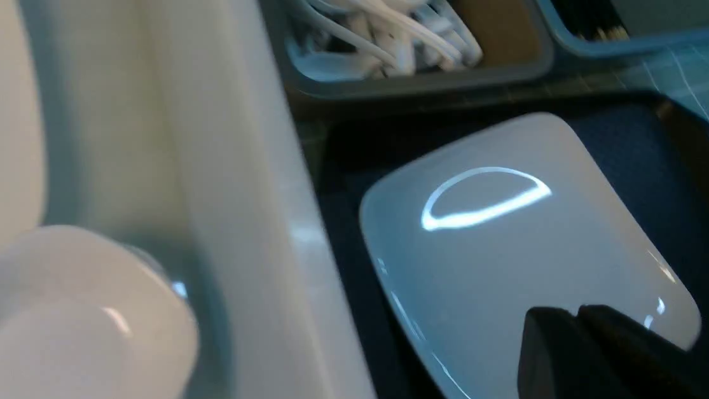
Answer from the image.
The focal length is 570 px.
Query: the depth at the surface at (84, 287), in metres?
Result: 0.315
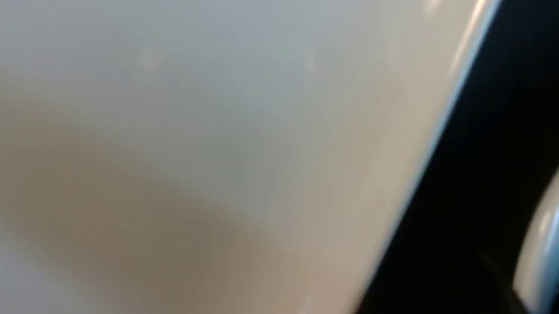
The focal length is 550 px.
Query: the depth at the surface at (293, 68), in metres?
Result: 0.106
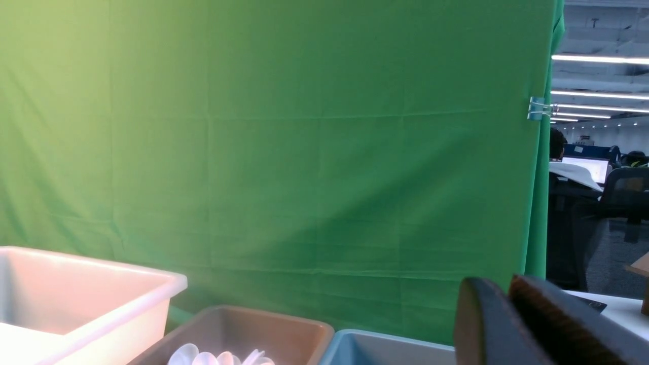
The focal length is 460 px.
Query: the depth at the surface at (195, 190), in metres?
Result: 0.775
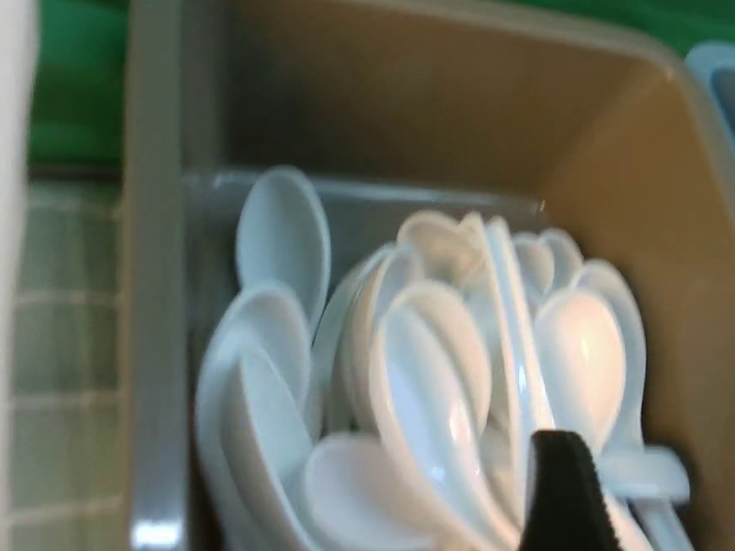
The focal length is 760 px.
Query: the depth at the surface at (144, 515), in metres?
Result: 0.162
